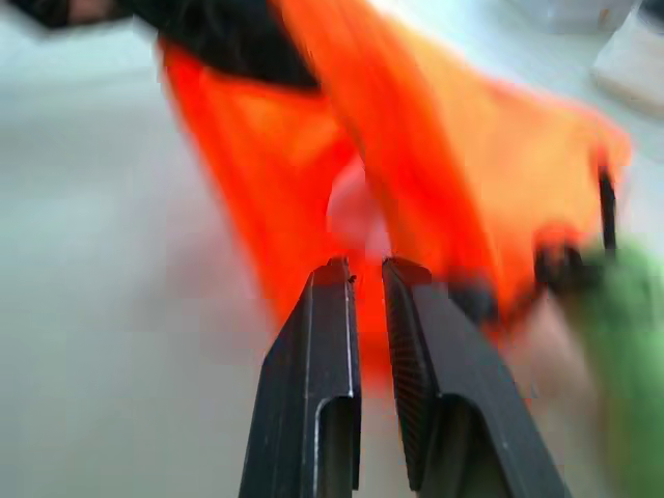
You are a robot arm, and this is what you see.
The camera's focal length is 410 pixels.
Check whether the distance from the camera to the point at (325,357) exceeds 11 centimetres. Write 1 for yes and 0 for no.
0
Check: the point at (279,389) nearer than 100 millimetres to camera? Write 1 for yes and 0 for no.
1
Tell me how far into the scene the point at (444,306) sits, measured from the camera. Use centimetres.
7.2 centimetres.
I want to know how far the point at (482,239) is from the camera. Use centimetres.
10.5 centimetres.
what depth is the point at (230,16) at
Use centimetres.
12.4 centimetres.
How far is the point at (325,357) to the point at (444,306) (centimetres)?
2.4 centimetres.
